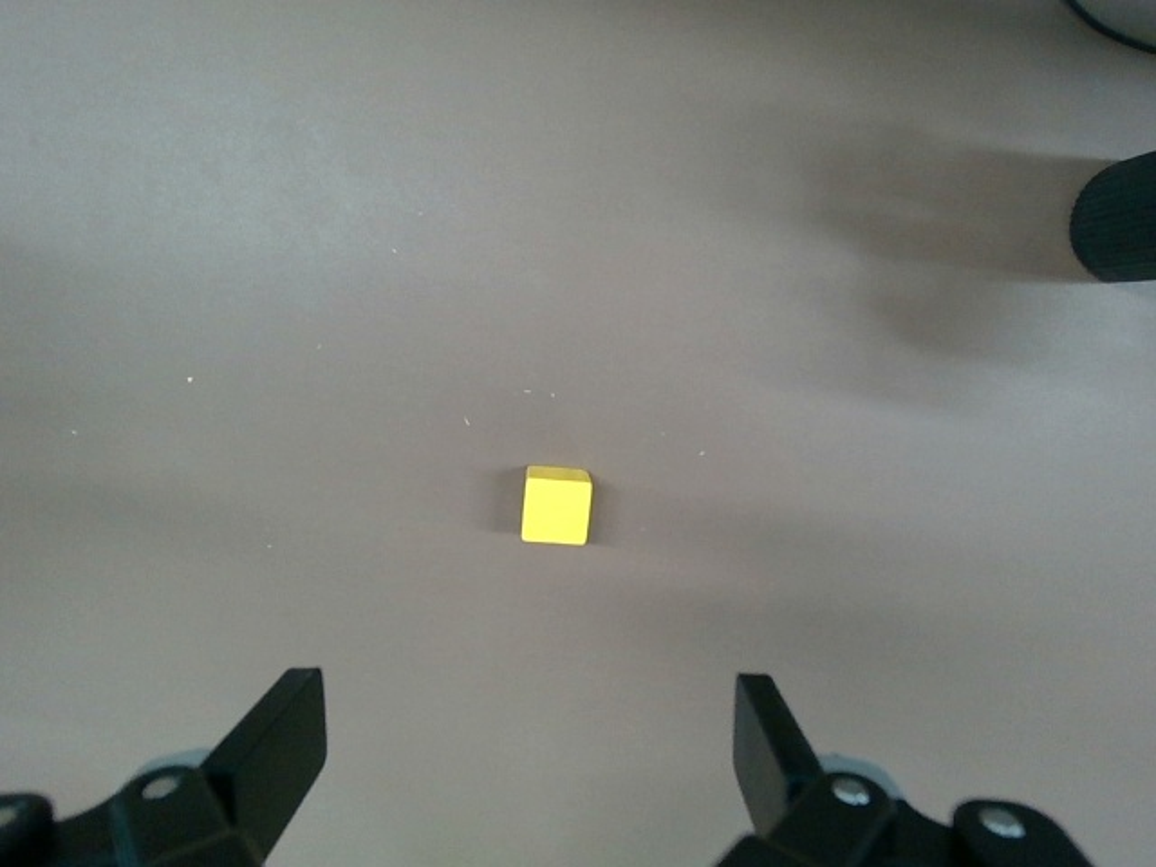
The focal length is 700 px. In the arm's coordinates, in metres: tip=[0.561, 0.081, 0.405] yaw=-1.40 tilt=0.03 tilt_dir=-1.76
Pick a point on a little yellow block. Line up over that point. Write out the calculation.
Little yellow block: at (560, 492)
Going straight down, the gripper lands at: (548, 445)
Offset right in the image ≈ 0.009 m
Offset up in the image ≈ -0.029 m
Image right, in the arm's axes = (cos(yaw), sin(yaw)) = (cos(-1.40), sin(-1.40)) = (0.170, -0.985)
Image up, in the arm's axes = (-sin(yaw), cos(yaw)) = (0.985, 0.170)
Move = offset right · image right + offset up · image up = 0.009 · (0.170, -0.985) + (-0.029) · (0.985, 0.170) = (-0.027, -0.014) m
Goal = tip + move = (0.561, 0.081) + (-0.027, -0.014) = (0.534, 0.067) m
Length of the move = √((-0.027)² + (-0.014)²) = 0.030 m
Lined up before the move (within 0.02 m)? 0.030 ≥ 0.02, so no
